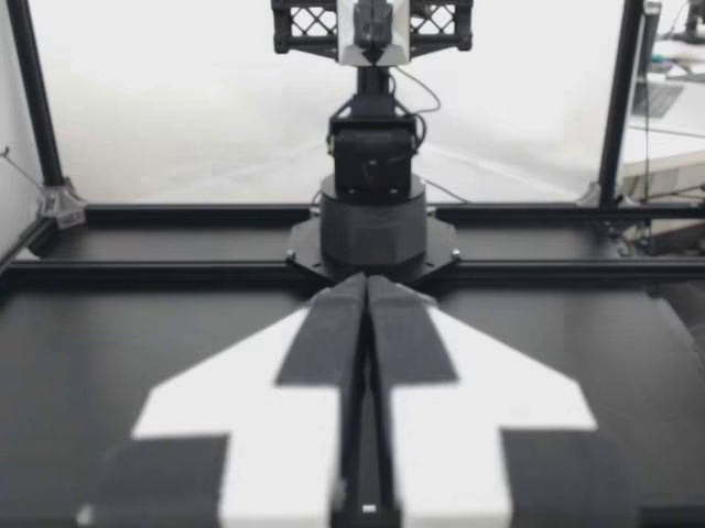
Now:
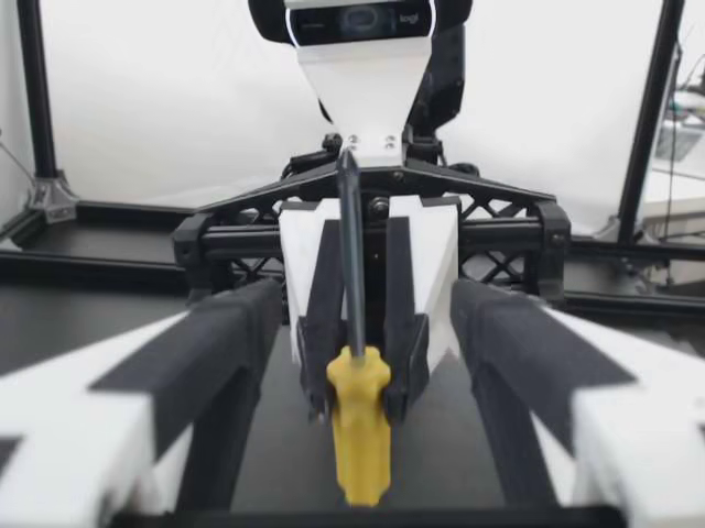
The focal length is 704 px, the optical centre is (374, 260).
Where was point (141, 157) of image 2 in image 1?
[141, 158]
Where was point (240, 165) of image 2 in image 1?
[236, 158]
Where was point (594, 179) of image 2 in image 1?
[574, 148]
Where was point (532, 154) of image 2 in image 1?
[514, 128]
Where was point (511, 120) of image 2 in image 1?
[492, 97]
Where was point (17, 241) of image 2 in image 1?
[33, 250]
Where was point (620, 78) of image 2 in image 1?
[593, 50]
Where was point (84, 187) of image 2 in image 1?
[89, 190]
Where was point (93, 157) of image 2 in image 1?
[95, 162]
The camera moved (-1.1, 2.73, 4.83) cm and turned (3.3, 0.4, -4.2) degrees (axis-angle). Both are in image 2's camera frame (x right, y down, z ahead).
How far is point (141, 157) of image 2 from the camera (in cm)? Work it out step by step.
Match in image 1: (141, 158)
Lens distortion: small
Corrected for the turn = (141, 158) rotated by (-3.3, -0.4, 4.2) degrees = (144, 182)
Parallax in y = 182 - 157 = 25 px
Pixels from centre = 182 - 260 = -78 px
Depth = (focal length · move down - pixels from centre · move ahead) / parallax = (704 · 2.73 - (-78) · 4.83) / 25 = (1921.92 - (-376.74)) / 25 = 2298.66 / 25 = 91.9 cm
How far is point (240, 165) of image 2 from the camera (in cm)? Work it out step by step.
Match in image 1: (236, 158)
Lens distortion: small
Corrected for the turn = (236, 158) rotated by (-3.3, -0.4, 4.2) degrees = (238, 189)
Parallax in y = 189 - 165 = 24 px
Pixels from centre = 189 - 260 = -71 px
Depth = (focal length · move down - pixels from centre · move ahead) / parallax = (704 · 2.73 - (-71) · 4.83) / 24 = (1921.92 - (-342.93)) / 24 = 2264.85 / 24 = 94.4 cm
